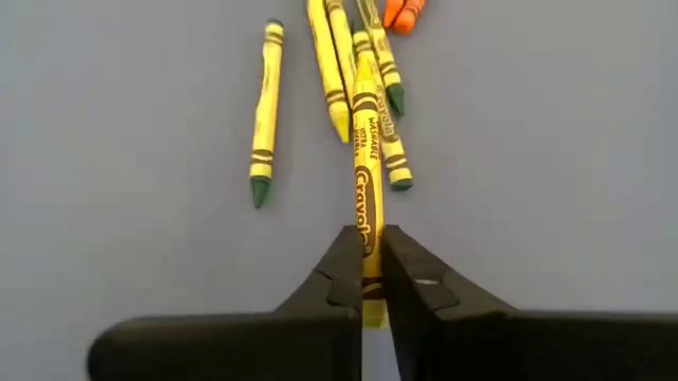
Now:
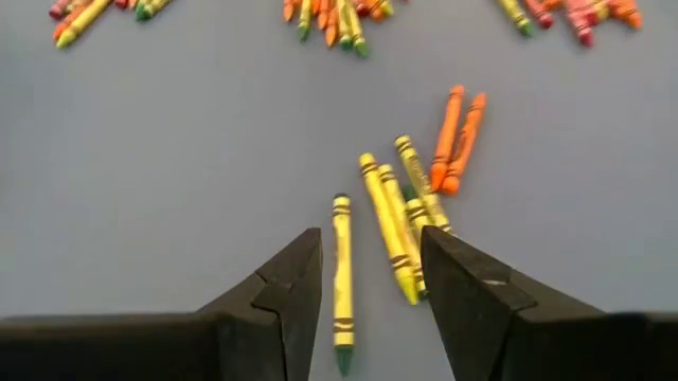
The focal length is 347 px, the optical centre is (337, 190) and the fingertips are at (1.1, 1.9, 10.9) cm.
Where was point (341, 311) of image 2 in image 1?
[260, 142]
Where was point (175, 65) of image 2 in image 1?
out of view
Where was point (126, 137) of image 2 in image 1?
out of view
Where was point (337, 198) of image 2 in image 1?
[269, 24]
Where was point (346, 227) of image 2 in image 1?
[277, 57]
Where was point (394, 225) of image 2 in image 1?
[335, 58]
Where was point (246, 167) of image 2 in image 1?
out of view
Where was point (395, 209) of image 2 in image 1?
[339, 41]
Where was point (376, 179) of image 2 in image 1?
[321, 5]
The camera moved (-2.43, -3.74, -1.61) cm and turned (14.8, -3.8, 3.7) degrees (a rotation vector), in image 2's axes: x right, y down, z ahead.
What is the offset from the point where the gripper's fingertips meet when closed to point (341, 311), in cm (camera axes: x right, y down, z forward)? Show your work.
Match in image 1: (260, 142)
Lens distortion: small
Without the rotation = (260, 142) rotated by (-14.8, 3.8, -3.7) degrees = (284, 236)
Disparity in y = 236 − 311 = -75 px
Pixels from centre = 236 − 190 = 46 px
Depth = (focal length × move down − pixels from centre × move ahead) ÷ disparity = (347 × (-3.74) − 46 × (-1.61)) ÷ (-75) = (-1297.78 − (-74.06)) ÷ (-75) = -1223.72 ÷ (-75) = 16.3 cm
Right of the camera = (x − centre x) × depth ÷ focal length = (341 − 337) × 16.3 ÷ 347 = 0.2 cm
Down from the camera = (y − centre y) × depth ÷ focal length = (311 − 190) × 16.3 ÷ 347 = 5.7 cm
From the fingertips = (right, down, depth) − fingertips = (0.2, 5.7, 16.3) − (1.1, 1.9, 10.9) = (-0.9, 3.8, 5.4) cm
Is that point where the fingertips would close? no
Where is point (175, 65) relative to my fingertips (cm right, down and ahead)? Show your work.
Match in image 1: out of view, so can't triangulate
Estimated depth ≈ 27.2 cm
Right of the camera ≈ -12.8 cm
Down from the camera ≈ -10.0 cm
From the fingertips = (right, down, depth) − fingertips = (-12.8, -10.0, 27.2) − (1.1, 1.9, 10.9) = (-13.9, -11.9, 16.3) cm
Is that point where the fingertips would close? no
